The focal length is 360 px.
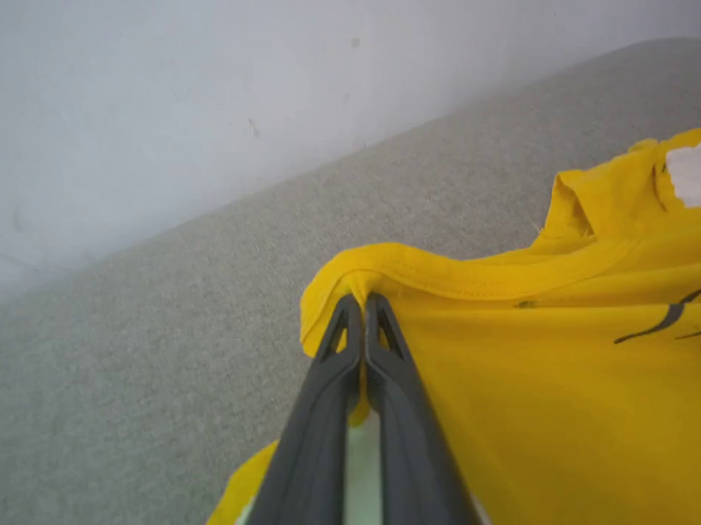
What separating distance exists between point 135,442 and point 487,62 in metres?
0.486

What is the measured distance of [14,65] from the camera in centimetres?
26.8

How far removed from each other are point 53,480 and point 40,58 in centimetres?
29.0

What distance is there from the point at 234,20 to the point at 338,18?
0.308 feet

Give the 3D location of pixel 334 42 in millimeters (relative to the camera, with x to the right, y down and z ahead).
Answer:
(-16, -211, 344)

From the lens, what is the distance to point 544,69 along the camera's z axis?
18.22 inches

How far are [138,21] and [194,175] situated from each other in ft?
0.454

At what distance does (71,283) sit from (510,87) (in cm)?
51.3

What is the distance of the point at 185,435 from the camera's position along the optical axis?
16.0 cm

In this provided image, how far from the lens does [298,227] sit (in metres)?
0.257

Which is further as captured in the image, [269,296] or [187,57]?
[187,57]

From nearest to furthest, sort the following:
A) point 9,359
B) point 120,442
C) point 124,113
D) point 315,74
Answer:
point 120,442, point 9,359, point 124,113, point 315,74

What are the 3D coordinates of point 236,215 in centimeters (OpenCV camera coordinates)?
(-8.8, -3.6, 28.7)

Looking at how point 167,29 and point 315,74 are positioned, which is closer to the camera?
point 167,29

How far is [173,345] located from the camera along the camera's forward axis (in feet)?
0.653

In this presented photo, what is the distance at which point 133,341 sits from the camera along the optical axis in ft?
0.680

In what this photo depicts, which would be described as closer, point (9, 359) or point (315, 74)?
point (9, 359)

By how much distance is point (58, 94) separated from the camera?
291mm

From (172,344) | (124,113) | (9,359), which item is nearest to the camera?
(172,344)

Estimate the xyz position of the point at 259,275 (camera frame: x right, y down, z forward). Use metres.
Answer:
(-0.055, 0.008, 0.226)

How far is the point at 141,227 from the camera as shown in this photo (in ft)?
1.287

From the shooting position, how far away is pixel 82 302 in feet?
0.804

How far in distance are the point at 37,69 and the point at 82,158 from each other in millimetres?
76
